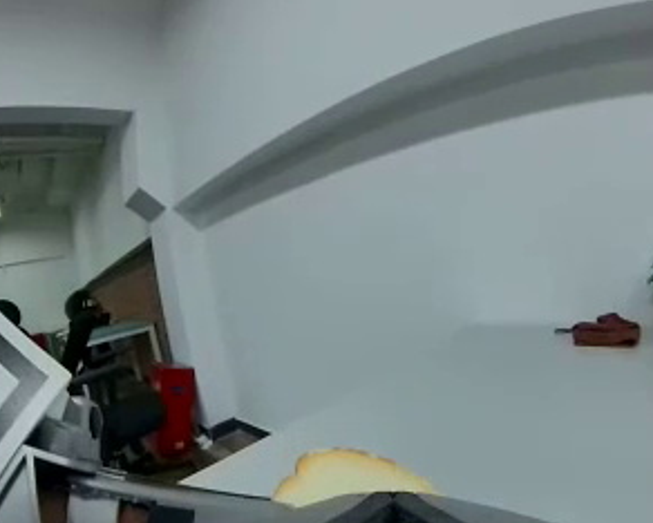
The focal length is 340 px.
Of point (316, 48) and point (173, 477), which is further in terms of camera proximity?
point (173, 477)

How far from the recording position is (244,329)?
175.5cm

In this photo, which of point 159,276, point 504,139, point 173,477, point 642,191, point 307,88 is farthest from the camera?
point 159,276

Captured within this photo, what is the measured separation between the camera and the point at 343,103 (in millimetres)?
996

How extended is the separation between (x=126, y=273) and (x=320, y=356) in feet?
8.550

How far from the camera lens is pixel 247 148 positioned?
4.377 feet

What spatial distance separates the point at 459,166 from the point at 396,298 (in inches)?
17.65

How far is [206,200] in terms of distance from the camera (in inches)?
72.16

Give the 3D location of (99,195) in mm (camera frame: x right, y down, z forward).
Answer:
(-2460, -760, 3497)

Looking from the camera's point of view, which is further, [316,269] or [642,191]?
[316,269]

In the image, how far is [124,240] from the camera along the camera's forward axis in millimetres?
2932

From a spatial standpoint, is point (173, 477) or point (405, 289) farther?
point (173, 477)

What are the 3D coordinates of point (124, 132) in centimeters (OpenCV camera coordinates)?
(-125.0, -80.3, 198.8)

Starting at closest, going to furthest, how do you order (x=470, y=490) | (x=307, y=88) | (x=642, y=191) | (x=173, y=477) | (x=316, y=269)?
(x=470, y=490) < (x=642, y=191) < (x=307, y=88) < (x=316, y=269) < (x=173, y=477)

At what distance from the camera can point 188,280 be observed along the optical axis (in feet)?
6.305

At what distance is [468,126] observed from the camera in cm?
85.4

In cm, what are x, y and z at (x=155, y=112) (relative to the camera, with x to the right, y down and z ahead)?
(-100.2, -86.9, 189.9)

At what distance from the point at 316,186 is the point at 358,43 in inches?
20.33

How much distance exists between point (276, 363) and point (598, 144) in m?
1.513

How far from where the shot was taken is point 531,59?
27.84 inches

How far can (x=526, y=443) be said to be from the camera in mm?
285

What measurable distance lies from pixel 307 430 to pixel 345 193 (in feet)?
2.933

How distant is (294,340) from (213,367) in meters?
0.749
